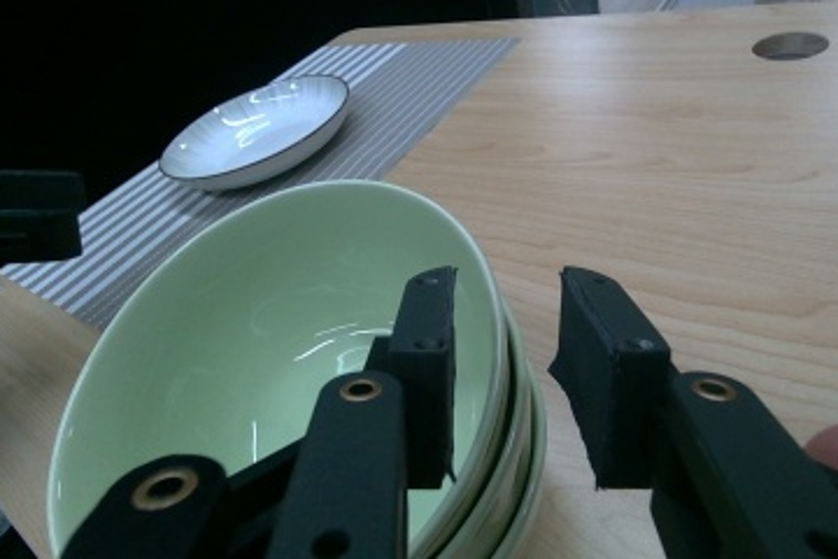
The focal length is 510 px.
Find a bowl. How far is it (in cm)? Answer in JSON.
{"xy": [266, 129], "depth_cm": 50.9}
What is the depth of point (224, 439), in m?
0.17
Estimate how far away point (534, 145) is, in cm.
37.3
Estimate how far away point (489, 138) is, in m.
0.40
